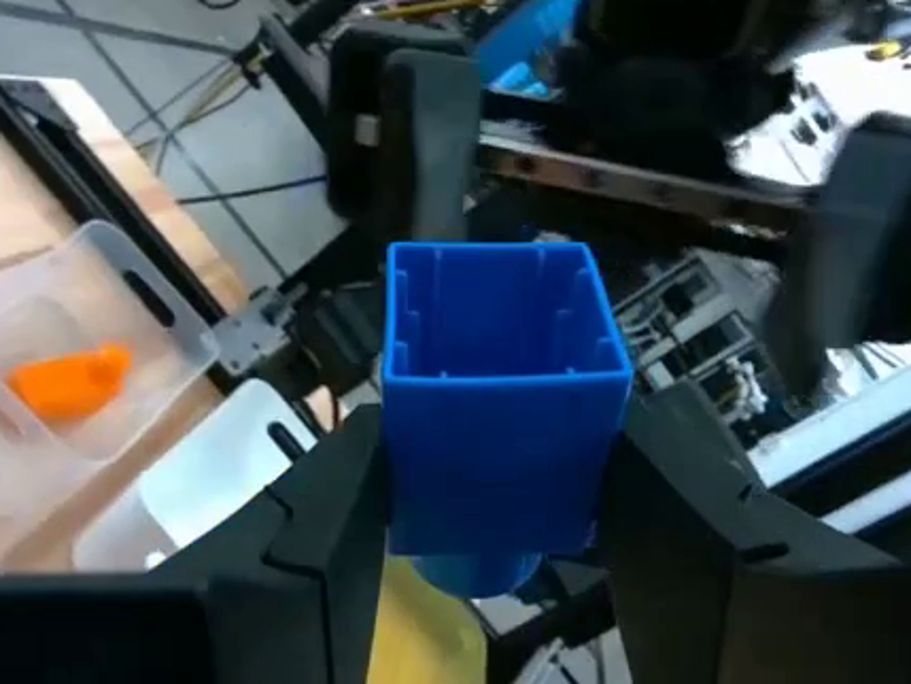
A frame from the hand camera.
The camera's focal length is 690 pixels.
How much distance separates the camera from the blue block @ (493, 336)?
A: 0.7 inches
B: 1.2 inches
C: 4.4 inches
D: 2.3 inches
C: 4.4 inches
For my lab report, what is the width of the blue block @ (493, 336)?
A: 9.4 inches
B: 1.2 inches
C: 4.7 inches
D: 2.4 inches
B: 1.2 inches
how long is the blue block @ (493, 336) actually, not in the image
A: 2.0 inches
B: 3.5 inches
A: 2.0 inches
